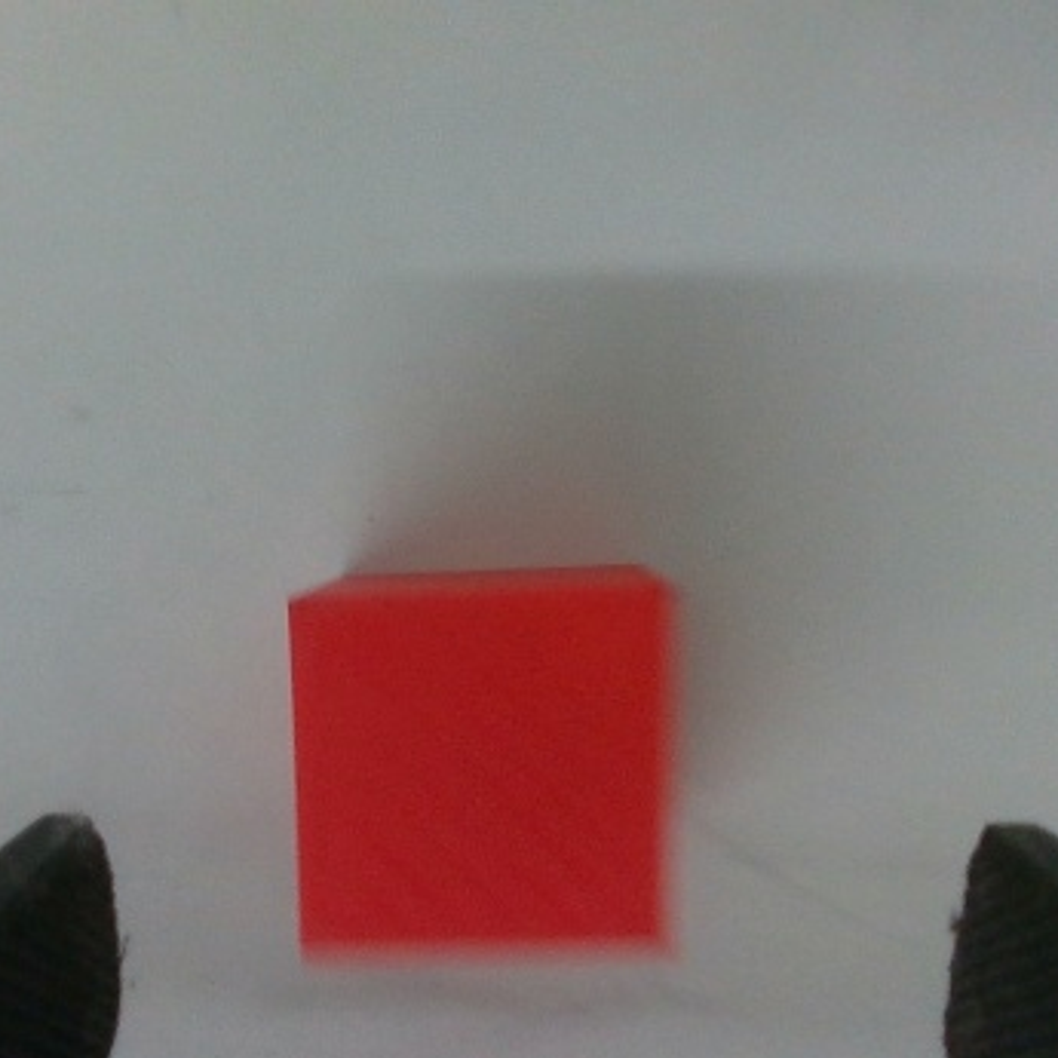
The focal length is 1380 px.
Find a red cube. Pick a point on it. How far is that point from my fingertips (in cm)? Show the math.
Where the fingertips would meet: at (538, 921), depth ≈ 11.9 cm
Red cube: at (483, 676), depth ≈ 18.0 cm
Ahead = object depth − fingertip depth = 18.0 − 11.9 = 6.1 cm
Right of the fingertips ≈ -0.4 cm
Down from the fingertips ≈ -1.5 cm
Distance = √(ahead² + right² + down²) = √(6.1² + (-0.4)² + (-1.5)²) = 6.3 cm
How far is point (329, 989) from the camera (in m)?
0.25
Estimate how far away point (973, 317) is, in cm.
24.0
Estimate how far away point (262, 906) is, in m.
0.25
